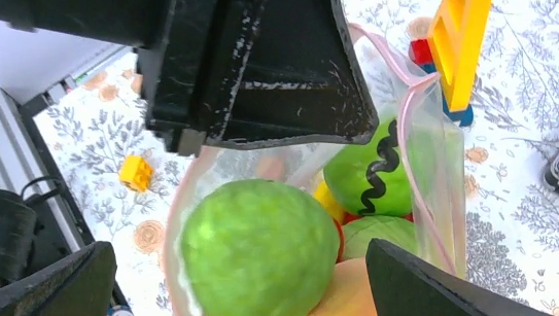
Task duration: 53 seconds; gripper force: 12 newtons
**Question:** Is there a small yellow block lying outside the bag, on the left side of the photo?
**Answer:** Yes, there is.

**Question:** Which is the more faraway one, point (196, 135) or the spot at (259, 252)?
**Answer:** spot at (259, 252)

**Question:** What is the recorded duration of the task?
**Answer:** The recorded duration of the task is 53 seconds.

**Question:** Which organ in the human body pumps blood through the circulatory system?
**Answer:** The heart pumps blood through the circulatory system.

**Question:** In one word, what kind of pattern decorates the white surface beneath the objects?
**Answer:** Floral

**Question:** Judging from the image, how far is point (313, 109) from point (527, 58)? Measure in cm.
**Answer:** 44.3

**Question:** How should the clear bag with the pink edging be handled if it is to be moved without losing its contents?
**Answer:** It should be held upright and supported from below, as its top is open.

**Question:** What's the length of the vector from the spot at (259, 252) to point (23, 162)? Measure in cm.
**Answer:** 50.9

